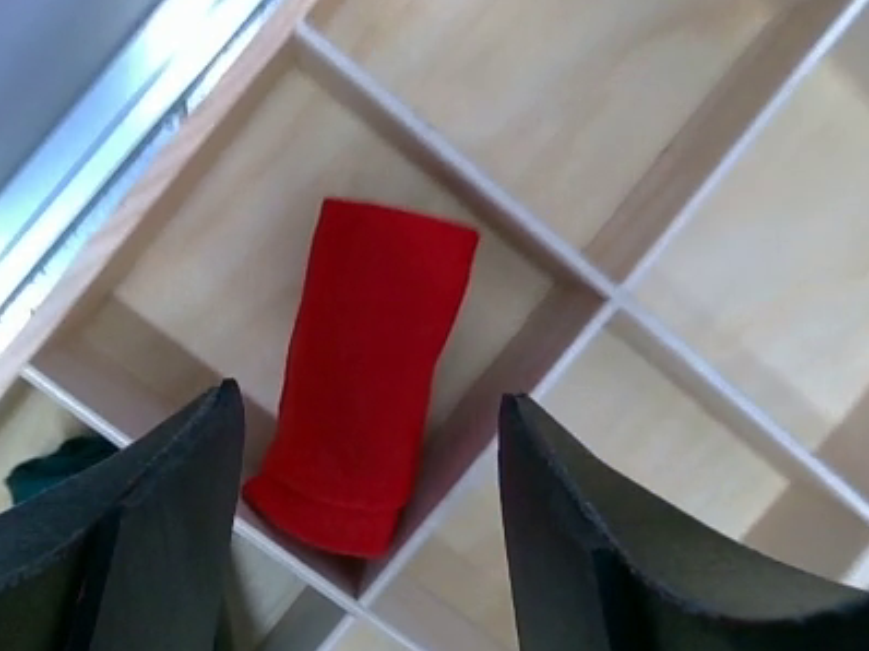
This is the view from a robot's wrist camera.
The red fabric near [389, 269] sits 22.5 centimeters from the camera.
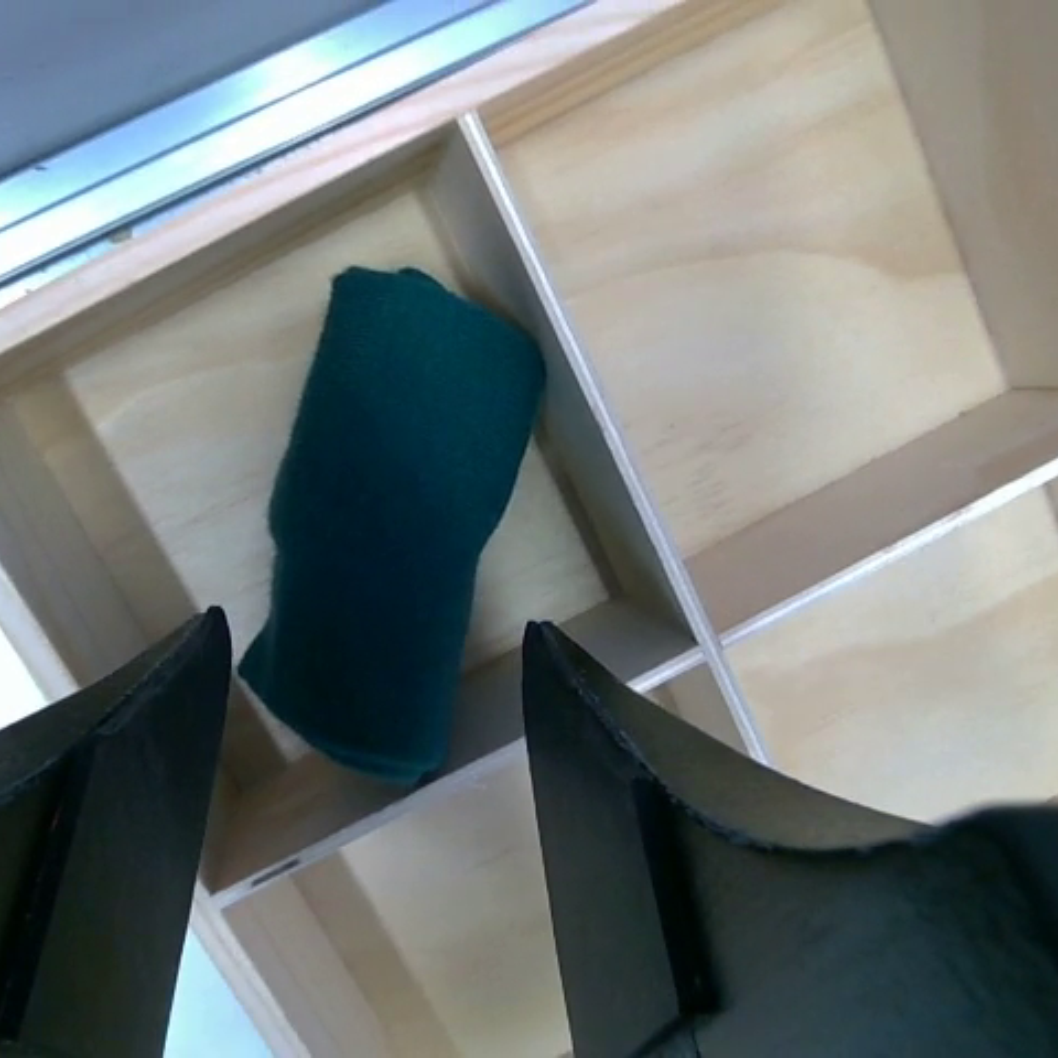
The dark teal sock sits 16.0 centimeters from the camera.
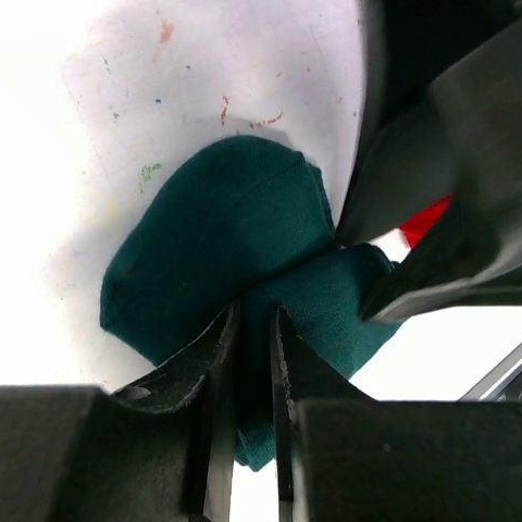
The dark teal sock near [243, 212] sits 13.9 centimeters from the camera.
